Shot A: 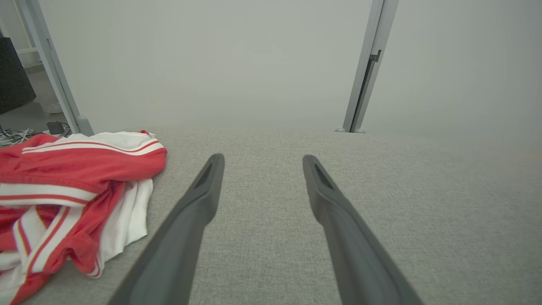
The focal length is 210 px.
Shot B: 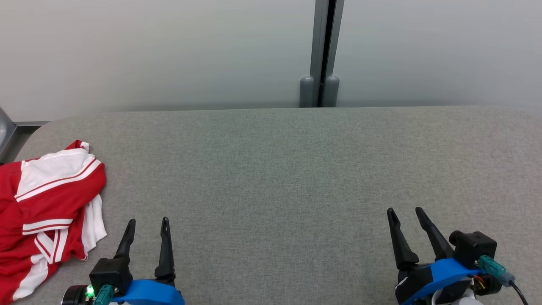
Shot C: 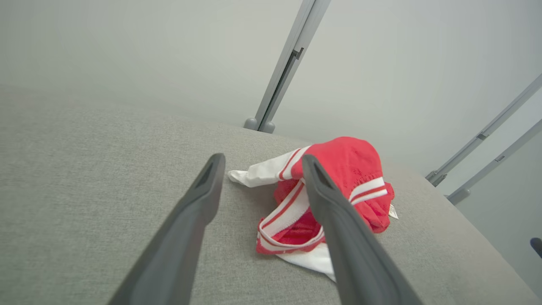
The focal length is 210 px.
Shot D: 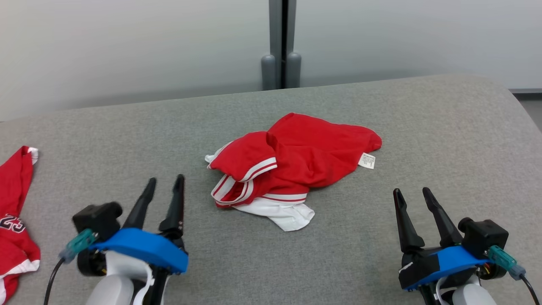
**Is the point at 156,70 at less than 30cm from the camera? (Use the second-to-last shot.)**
Nope

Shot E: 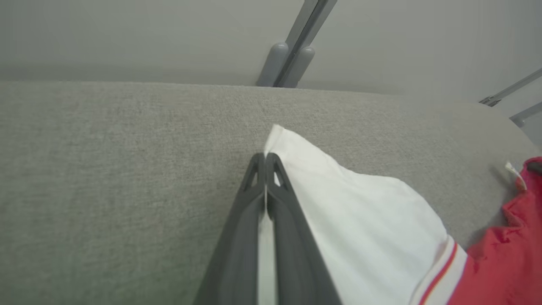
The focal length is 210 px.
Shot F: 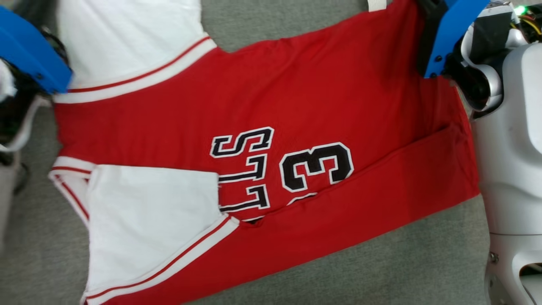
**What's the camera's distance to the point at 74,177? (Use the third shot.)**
20.4cm

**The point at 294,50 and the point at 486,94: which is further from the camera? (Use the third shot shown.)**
The point at 486,94

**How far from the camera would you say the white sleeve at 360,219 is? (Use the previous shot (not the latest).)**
14.7cm

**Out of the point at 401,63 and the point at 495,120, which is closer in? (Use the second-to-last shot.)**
The point at 495,120

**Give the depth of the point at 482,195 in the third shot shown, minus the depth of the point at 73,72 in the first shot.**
31.4cm

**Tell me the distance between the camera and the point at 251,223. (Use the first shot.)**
22.6cm

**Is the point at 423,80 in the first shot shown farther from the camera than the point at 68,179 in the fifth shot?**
Yep

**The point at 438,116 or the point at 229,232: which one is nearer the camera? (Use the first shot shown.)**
The point at 229,232

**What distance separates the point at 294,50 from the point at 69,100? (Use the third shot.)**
53.4cm

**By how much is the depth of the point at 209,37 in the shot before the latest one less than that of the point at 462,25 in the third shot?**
25.6cm

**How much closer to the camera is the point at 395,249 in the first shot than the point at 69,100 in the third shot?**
9.9cm

